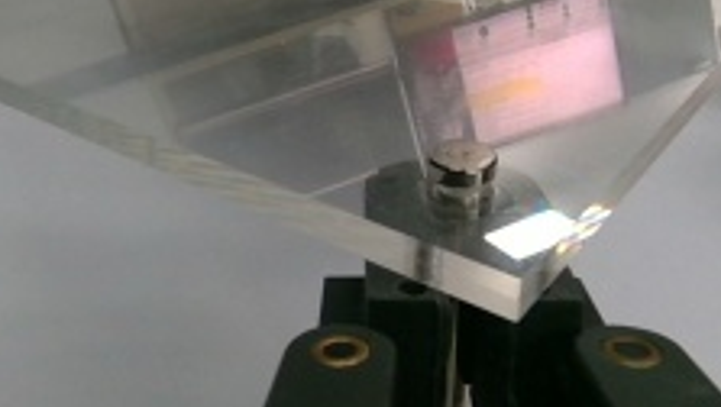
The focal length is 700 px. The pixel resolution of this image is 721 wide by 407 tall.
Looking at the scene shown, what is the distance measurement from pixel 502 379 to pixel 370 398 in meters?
0.02

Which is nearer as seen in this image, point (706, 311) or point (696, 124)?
point (706, 311)

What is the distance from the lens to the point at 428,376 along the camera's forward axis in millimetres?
82

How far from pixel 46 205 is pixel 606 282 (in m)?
0.15

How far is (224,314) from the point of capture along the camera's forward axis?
164 millimetres

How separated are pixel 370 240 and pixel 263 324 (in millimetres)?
93

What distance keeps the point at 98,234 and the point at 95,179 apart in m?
0.02

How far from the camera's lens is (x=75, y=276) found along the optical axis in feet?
0.53

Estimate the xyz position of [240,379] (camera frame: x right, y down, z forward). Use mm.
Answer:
(-26, 38, 153)

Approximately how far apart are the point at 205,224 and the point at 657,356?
13.2 centimetres

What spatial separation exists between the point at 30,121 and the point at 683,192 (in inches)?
8.50

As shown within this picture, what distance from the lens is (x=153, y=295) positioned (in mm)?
163

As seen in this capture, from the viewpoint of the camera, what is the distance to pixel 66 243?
16.7 centimetres

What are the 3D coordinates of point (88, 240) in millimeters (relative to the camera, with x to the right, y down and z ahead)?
(-65, 9, 169)

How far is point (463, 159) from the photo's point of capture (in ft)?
0.27

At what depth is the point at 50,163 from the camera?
18.4 centimetres

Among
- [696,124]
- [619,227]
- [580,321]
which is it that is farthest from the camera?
[696,124]

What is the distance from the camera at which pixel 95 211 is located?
17.6 cm

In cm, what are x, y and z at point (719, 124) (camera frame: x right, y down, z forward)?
(15.4, -3.4, 29.7)

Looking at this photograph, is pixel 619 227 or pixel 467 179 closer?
pixel 467 179

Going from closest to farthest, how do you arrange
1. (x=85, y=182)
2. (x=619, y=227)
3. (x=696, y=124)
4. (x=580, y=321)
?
1. (x=580, y=321)
2. (x=85, y=182)
3. (x=619, y=227)
4. (x=696, y=124)

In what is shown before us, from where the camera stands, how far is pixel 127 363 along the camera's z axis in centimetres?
14.9
